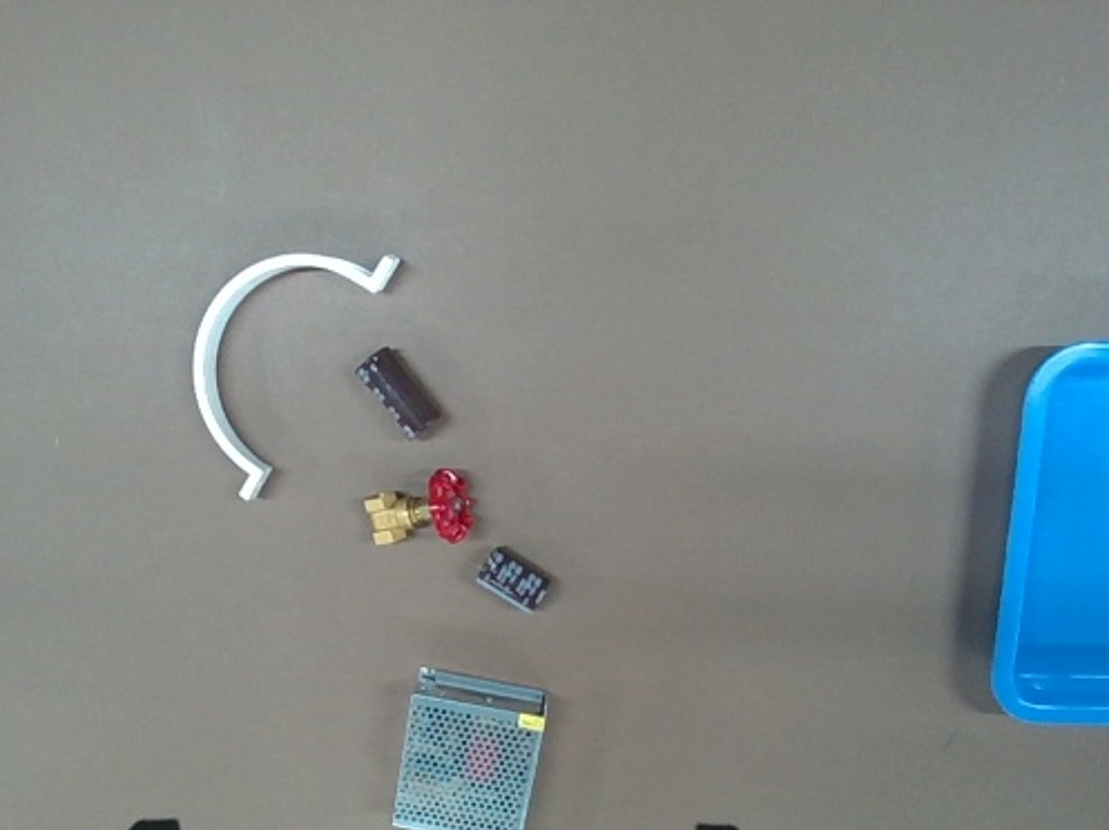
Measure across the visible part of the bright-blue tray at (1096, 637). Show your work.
True size ≈ 26.4 cm
Edge pixels: (1095, 344), (1095, 724)
Size in the image = 724 - 344 = 380 px
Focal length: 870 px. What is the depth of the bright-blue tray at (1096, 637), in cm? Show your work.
Distance from the camera = focal length × true size / size in the image = 870 × 26.4 / 380 = 60.4 cm
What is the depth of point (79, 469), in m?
0.647
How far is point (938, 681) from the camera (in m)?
0.637
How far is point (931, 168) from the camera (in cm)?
56.2
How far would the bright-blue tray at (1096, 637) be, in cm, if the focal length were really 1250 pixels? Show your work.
Distance from the camera = focal length × true size / size in the image = 1250 × 26.4 / 380 = 86.8 cm
